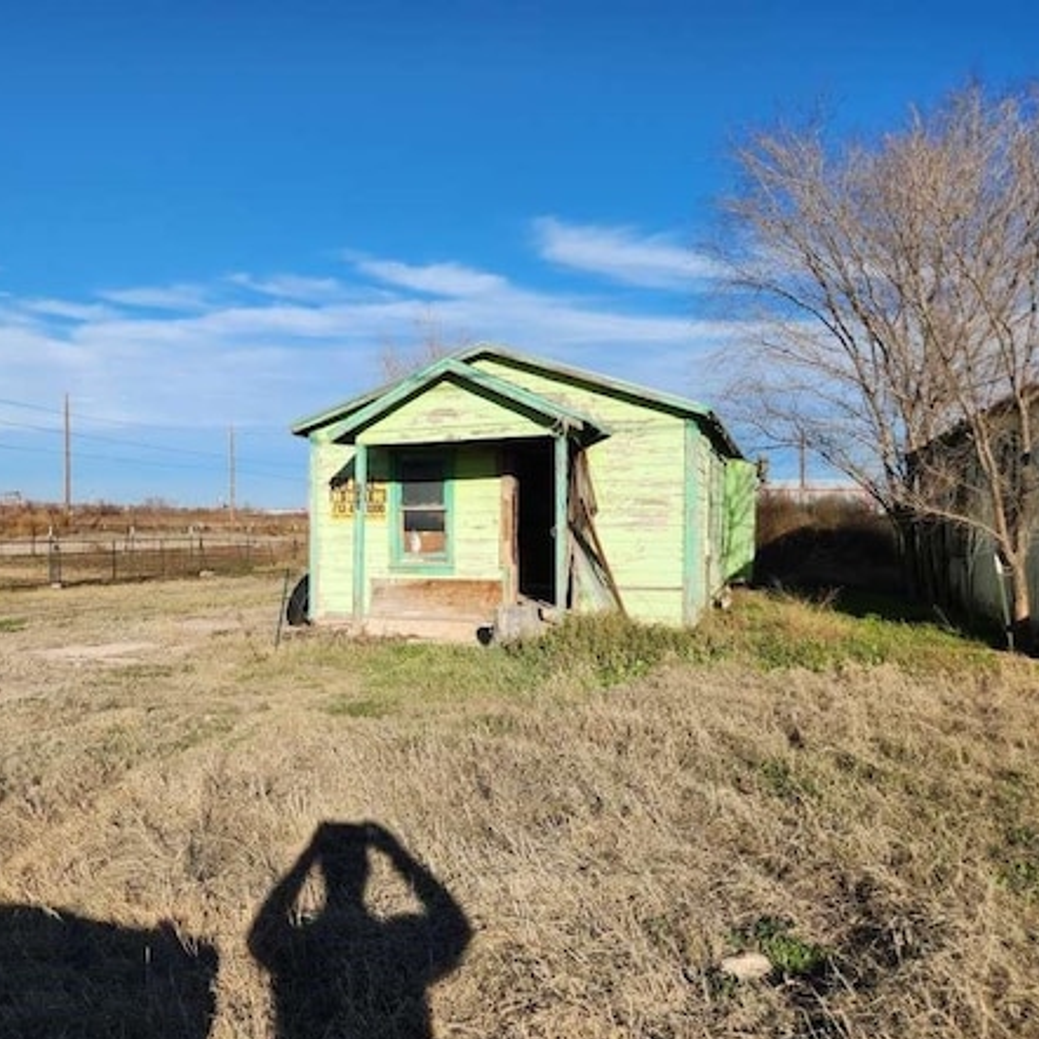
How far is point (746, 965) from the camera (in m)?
3.434
